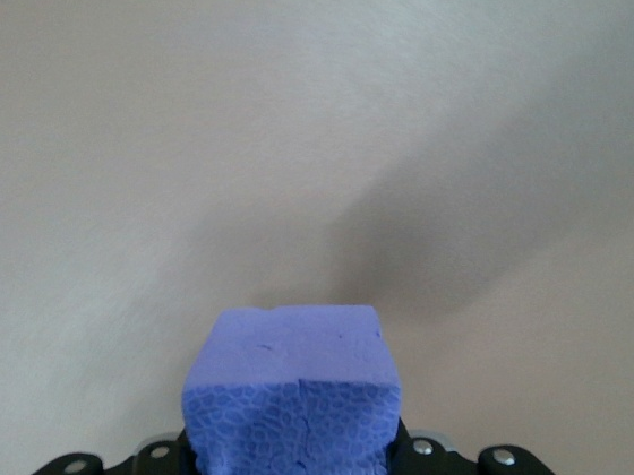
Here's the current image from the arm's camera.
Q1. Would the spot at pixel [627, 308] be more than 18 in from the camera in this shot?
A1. no

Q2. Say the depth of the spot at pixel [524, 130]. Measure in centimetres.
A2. 21.8

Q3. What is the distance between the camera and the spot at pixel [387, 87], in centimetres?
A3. 21.7

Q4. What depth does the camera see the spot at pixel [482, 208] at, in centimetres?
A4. 22.7

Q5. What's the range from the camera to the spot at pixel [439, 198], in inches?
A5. 8.9

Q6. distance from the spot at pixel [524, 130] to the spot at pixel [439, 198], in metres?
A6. 0.054

